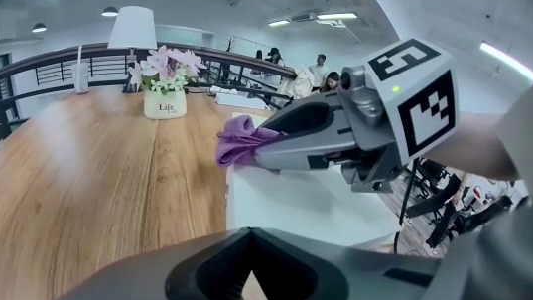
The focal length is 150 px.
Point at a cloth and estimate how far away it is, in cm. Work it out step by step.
Pixel: (238, 140)
Endpoints: (217, 140), (279, 140)
Size in pixels = 279 - 217 = 62 px
Actual size: about 7.1 cm
Depth = focal length * actual size / size in pixels = 150 * 7.1 / 62 = 17.2 cm
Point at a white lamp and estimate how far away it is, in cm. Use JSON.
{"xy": [134, 32], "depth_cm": 41.6}
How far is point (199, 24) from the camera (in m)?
4.11
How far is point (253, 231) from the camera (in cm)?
9.7
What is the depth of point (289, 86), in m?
1.25
